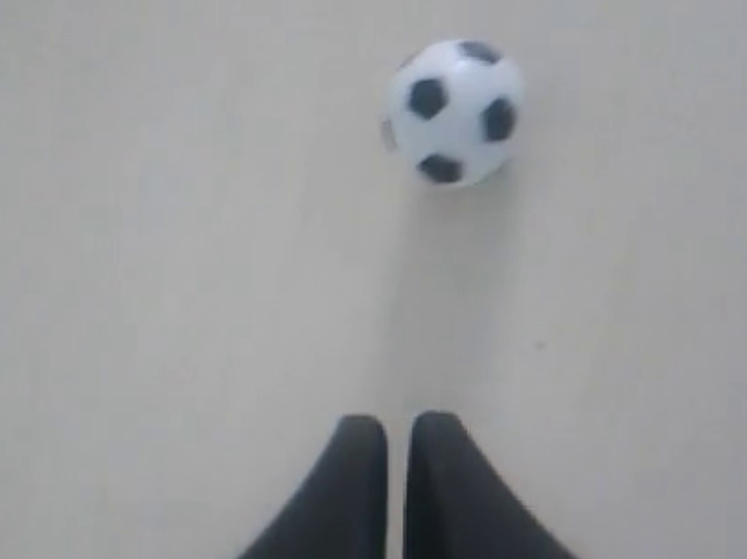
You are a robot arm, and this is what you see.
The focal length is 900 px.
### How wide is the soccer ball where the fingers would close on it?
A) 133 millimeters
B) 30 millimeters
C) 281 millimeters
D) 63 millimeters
B

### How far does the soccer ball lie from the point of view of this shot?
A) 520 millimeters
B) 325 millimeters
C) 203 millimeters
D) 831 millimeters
C

